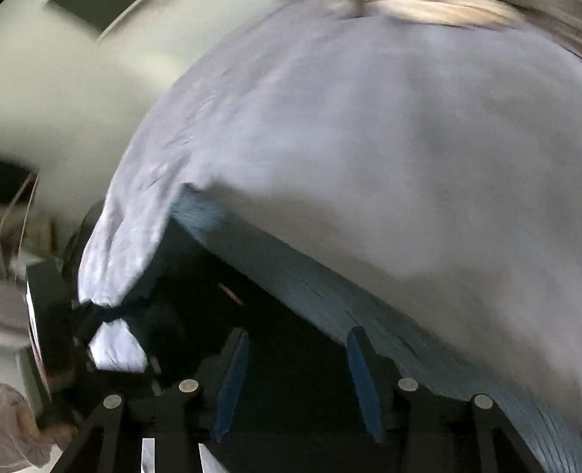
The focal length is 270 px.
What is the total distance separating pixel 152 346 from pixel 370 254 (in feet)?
0.807

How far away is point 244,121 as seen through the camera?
1.155 ft

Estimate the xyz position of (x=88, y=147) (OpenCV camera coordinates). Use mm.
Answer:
(-895, -424, 889)

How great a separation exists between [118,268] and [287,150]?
0.344 meters

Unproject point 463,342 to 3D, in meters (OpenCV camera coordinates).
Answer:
(0.116, 0.069, 0.142)

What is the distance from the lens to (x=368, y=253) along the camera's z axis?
0.201m

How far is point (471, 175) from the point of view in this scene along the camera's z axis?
0.573 ft

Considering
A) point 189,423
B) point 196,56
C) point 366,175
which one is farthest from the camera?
point 196,56

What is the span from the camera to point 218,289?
241mm

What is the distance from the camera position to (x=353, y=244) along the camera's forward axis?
8.29 inches

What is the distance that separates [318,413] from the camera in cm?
16.3

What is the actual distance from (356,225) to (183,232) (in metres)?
0.193

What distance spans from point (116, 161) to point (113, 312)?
109.3 centimetres

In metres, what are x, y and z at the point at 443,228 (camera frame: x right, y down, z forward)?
(0.113, -0.009, 0.176)

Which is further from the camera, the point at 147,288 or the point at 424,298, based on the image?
the point at 147,288

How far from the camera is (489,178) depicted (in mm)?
166

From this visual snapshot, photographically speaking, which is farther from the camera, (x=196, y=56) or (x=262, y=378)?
(x=196, y=56)

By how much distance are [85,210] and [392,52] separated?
53.21 inches

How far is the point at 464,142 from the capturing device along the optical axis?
185mm

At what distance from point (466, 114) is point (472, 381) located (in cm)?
22.5

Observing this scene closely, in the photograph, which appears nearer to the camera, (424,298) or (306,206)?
(424,298)

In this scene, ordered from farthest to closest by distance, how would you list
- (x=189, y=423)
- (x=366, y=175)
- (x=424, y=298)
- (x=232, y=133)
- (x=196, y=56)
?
(x=196, y=56) > (x=232, y=133) > (x=366, y=175) > (x=424, y=298) > (x=189, y=423)

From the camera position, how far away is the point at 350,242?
0.212m
